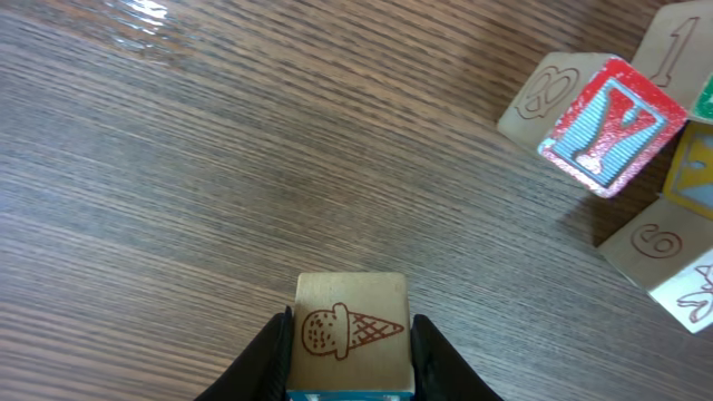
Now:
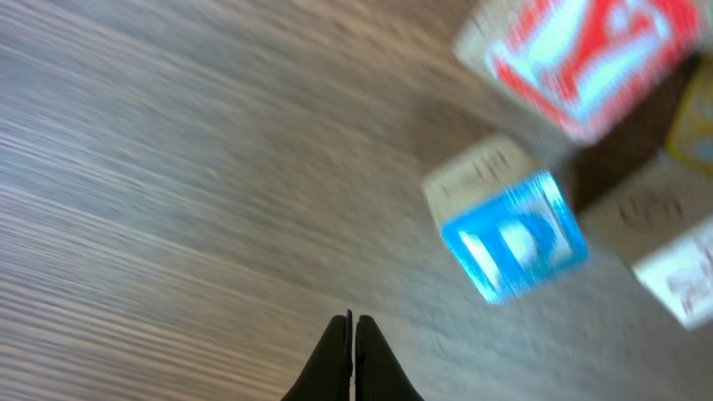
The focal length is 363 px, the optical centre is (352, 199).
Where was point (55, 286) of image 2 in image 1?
[141, 328]
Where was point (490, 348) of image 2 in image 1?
[525, 363]
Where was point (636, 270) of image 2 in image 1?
[649, 291]
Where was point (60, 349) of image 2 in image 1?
[137, 385]
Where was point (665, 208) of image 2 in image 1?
[670, 243]
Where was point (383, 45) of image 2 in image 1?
[440, 121]
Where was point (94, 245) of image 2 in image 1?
[181, 291]
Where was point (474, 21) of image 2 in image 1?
[511, 103]
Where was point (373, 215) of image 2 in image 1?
[427, 255]
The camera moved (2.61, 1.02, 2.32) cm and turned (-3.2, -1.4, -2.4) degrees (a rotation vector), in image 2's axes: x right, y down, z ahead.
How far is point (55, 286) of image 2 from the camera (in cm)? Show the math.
In image 1: (141, 328)
Lens distortion: small
With the camera's turn undone = (141, 328) rotated by (3.2, 1.4, 2.4) degrees = (152, 296)
Disparity in x = 152 − 55 = 97 px
Pixels from centre = 152 − 352 = -200 px
Depth = (focal length × move right − pixels from centre × move ahead) / disparity = (363 × 2.61 − (-200) × 2.32) / 97 = (947.43 − (-464)) / 97 = 1411.43 / 97 = 14.6 cm
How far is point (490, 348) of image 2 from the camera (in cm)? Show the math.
In image 1: (525, 363)
Lens distortion: small
With the camera's turn undone = (525, 363) rotated by (3.2, 1.4, 2.4) degrees = (525, 348)
Disparity in x = 525 − 490 = 35 px
Pixels from centre = 525 − 352 = 173 px
Depth = (focal length × move right − pixels from centre × move ahead) / disparity = (363 × 2.61 − 173 × 2.32) / 35 = (947.43 − 401.36) / 35 = 546.07 / 35 = 15.6 cm
